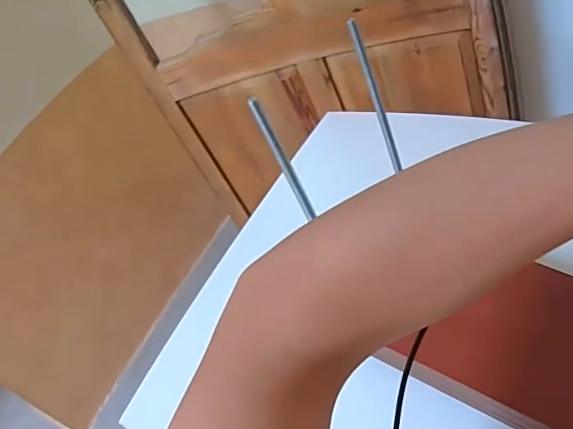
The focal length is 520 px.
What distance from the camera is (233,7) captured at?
1408 mm

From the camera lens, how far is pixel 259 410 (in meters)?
0.189

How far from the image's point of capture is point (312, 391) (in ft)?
0.670

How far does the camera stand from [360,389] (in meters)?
0.442

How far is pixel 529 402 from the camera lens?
0.360 metres

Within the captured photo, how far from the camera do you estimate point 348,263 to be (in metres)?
0.211

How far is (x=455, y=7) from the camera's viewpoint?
95.8cm
